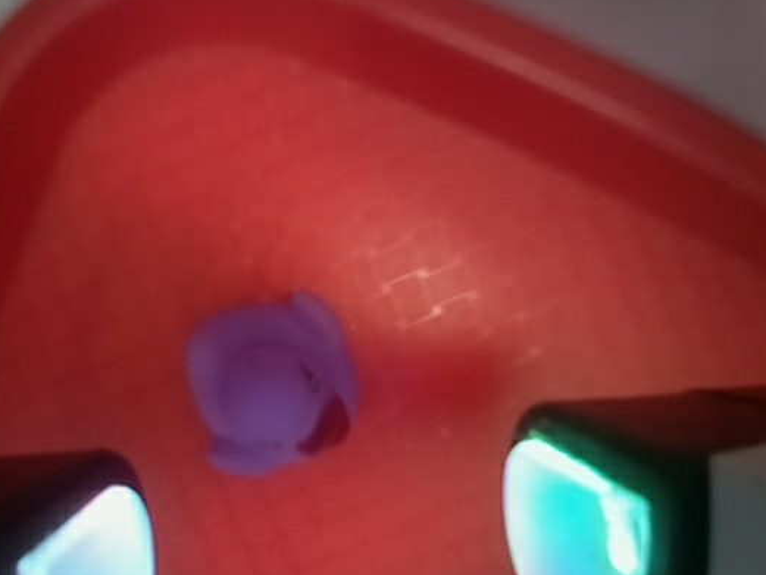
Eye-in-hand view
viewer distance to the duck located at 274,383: 4 in
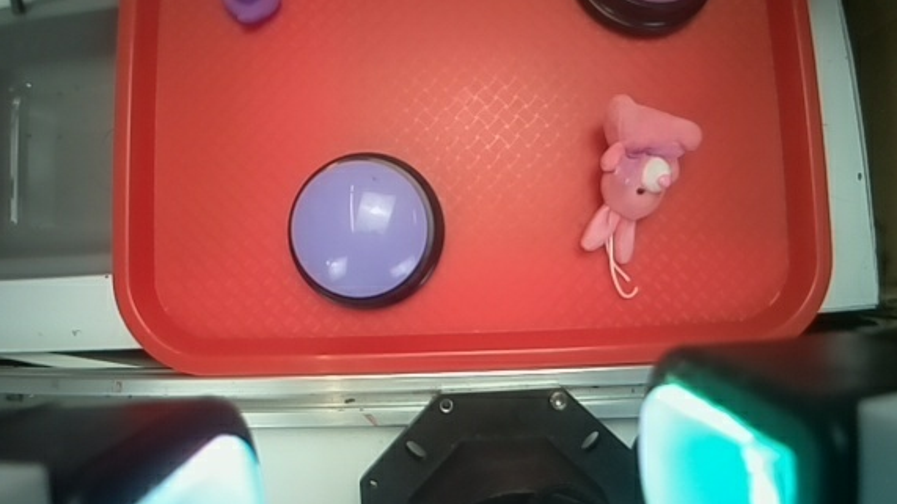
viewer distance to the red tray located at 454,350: 11 in
